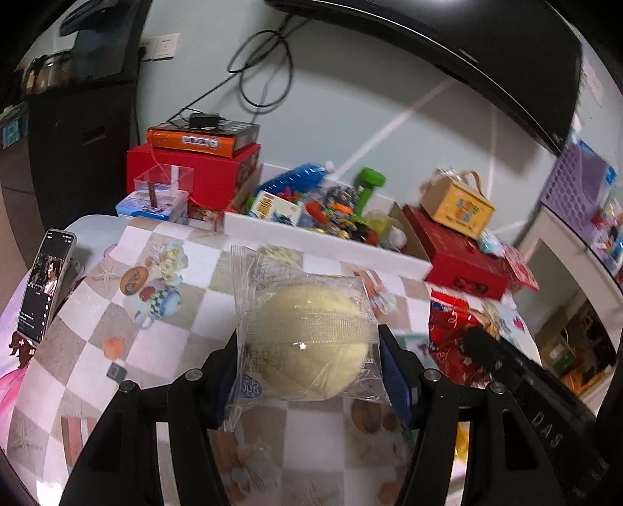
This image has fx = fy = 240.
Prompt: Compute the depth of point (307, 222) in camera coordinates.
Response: around 54.9 centimetres

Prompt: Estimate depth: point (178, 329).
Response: around 24.5 centimetres

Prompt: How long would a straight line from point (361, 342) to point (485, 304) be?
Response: around 53.6 centimetres

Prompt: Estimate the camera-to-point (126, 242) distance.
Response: around 29.4 centimetres

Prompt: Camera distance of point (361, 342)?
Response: around 9.9 centimetres

